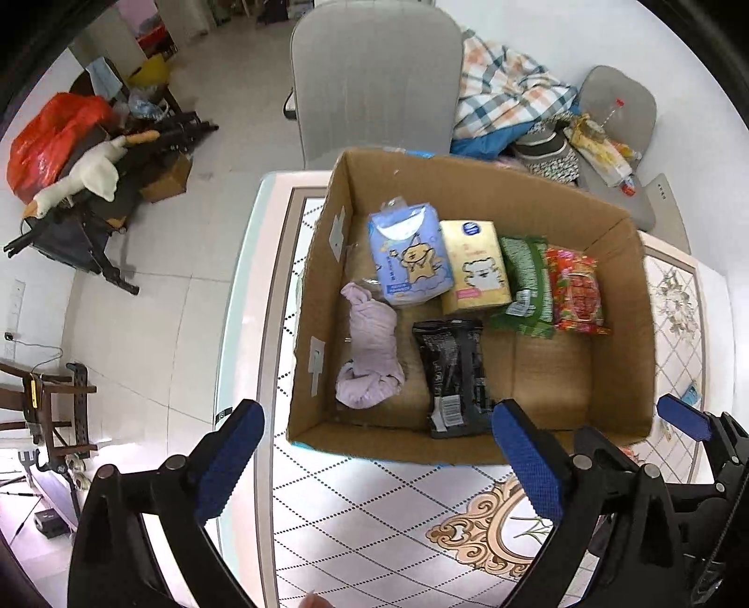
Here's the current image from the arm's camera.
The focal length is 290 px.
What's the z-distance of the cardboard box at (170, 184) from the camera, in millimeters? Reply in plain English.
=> The camera is separated from the cardboard box at (170, 184) by 1117 mm.
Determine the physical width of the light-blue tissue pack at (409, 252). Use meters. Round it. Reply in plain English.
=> The real-world width of the light-blue tissue pack at (409, 252) is close to 0.07 m.
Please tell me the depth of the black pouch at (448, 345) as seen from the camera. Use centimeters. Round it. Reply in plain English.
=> Looking through the camera, the black pouch at (448, 345) is about 27 cm away.
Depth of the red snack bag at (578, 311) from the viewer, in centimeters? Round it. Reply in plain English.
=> From where the picture was taken, the red snack bag at (578, 311) is about 26 cm away.
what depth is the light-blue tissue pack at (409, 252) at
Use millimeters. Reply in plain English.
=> The camera sees the light-blue tissue pack at (409, 252) at a depth of 281 mm.
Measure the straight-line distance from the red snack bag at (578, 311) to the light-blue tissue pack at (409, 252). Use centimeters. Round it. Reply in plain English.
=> The actual distance between the red snack bag at (578, 311) and the light-blue tissue pack at (409, 252) is close to 20 cm.
